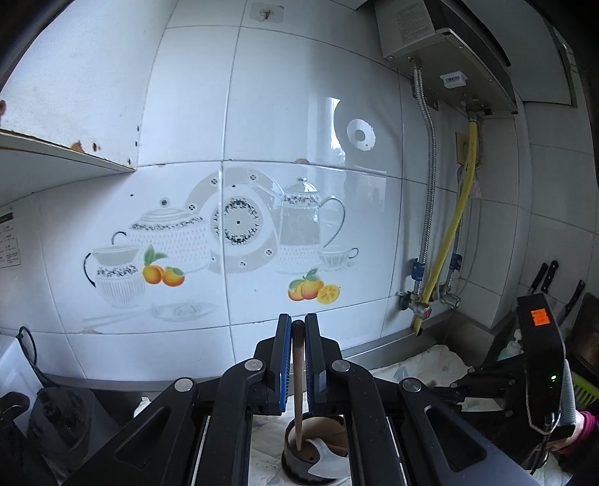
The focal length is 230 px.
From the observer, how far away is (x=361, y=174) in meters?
0.372

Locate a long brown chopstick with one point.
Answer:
(298, 374)

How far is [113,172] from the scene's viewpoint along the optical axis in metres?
0.210

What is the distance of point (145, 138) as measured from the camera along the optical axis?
229mm

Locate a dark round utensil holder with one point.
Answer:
[300, 467]

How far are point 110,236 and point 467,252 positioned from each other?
84.9cm

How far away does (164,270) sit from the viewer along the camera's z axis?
29.2cm

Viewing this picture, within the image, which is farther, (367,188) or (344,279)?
(344,279)

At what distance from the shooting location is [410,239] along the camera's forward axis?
1.506 ft

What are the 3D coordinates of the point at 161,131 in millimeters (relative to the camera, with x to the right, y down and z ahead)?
(-188, -175, 237)

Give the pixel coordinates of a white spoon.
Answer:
[328,458]

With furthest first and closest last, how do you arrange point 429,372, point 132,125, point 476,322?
point 476,322, point 429,372, point 132,125

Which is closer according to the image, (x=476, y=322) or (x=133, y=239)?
(x=133, y=239)

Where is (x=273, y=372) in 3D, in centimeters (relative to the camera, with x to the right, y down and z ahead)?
(-1.0, 4.2, 7.9)

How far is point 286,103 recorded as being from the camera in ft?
0.953

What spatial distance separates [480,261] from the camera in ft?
1.736

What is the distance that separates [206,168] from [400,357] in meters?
0.603

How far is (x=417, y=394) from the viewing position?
0.201 feet

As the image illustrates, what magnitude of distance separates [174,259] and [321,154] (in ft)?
0.892

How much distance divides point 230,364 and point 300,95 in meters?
0.471
